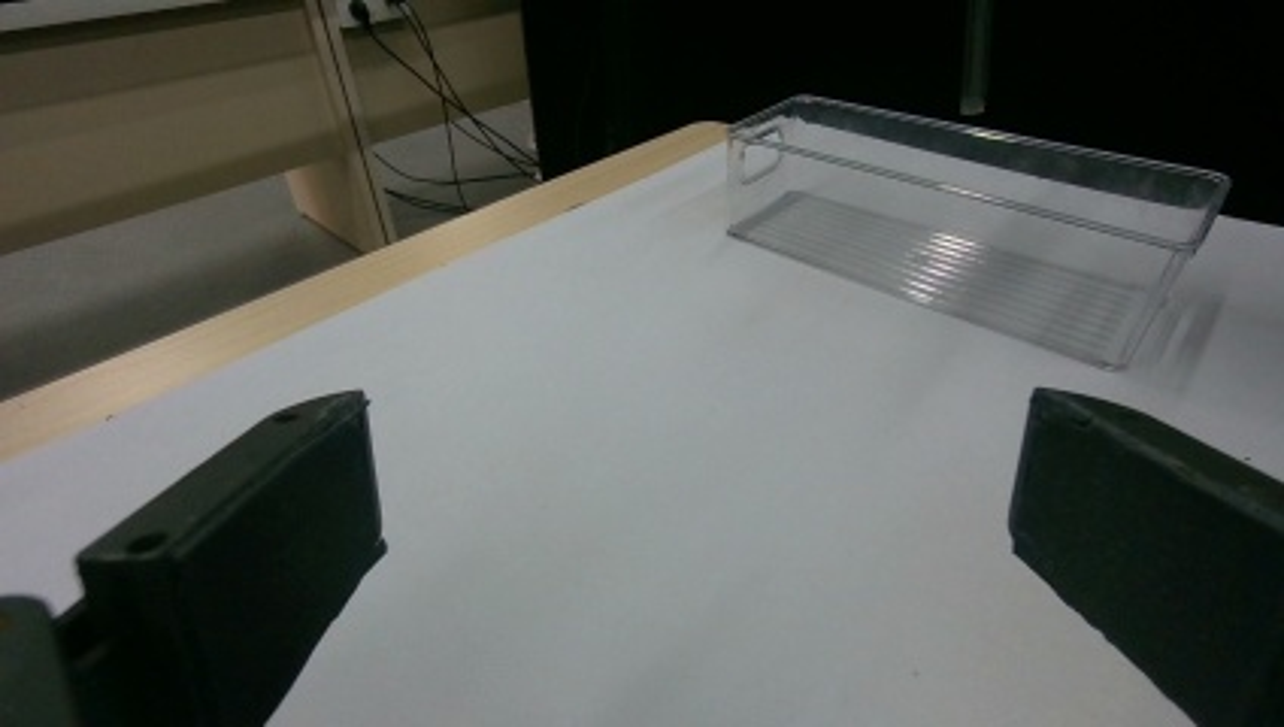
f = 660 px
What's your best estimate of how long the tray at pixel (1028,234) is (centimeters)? It's about 24.9 centimetres long.
